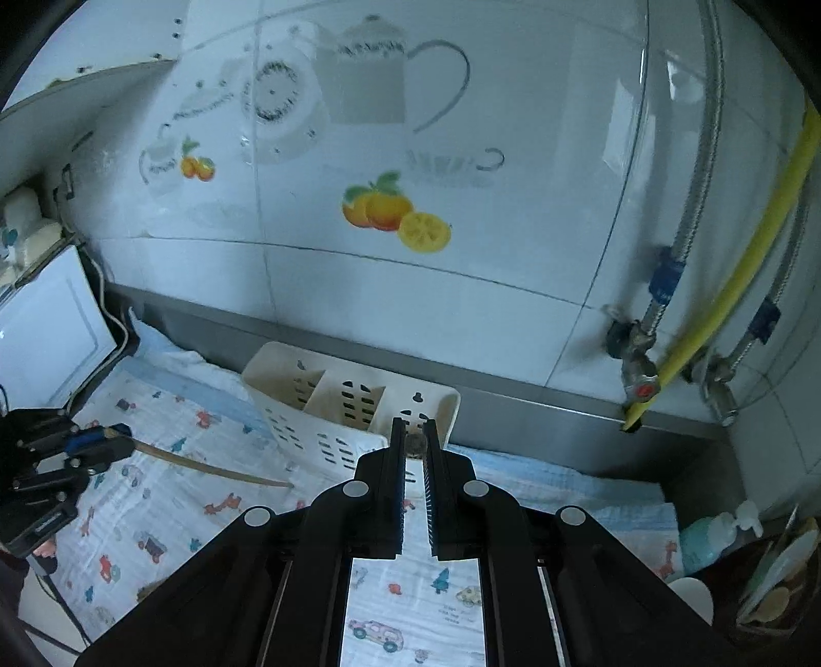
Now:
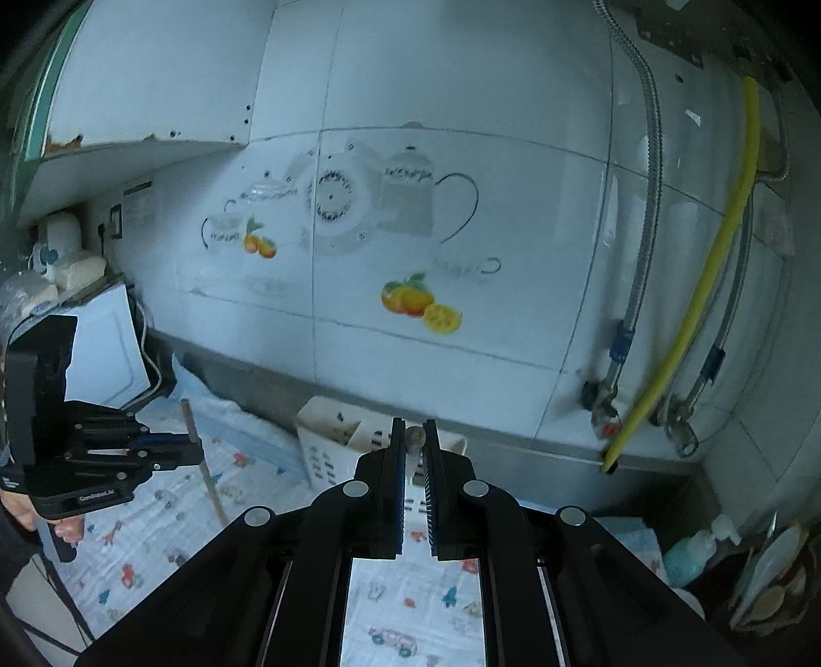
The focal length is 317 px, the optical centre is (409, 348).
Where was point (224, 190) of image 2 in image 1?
[158, 115]
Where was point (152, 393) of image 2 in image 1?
[119, 353]
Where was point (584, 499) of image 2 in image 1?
[598, 459]
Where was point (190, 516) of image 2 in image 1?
[156, 493]
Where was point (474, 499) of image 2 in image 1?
on the gripper
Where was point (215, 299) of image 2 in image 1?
[162, 240]
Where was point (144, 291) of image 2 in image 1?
[100, 245]
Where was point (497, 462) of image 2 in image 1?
[498, 414]
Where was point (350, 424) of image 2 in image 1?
[314, 373]
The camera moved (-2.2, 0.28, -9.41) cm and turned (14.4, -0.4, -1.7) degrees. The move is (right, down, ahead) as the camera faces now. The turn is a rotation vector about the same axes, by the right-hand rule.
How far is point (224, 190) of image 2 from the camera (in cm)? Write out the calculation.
In image 1: (158, 115)
Lens distortion: too large to triangulate
Estimated depth: about 37.0 cm
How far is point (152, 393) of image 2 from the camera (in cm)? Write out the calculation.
In image 1: (119, 353)
Lens distortion: too large to triangulate
Estimated depth: about 52.6 cm
